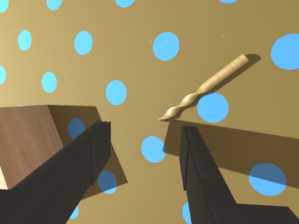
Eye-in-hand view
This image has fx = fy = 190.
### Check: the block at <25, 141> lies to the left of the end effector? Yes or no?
Yes

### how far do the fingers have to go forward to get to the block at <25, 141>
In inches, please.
0.8

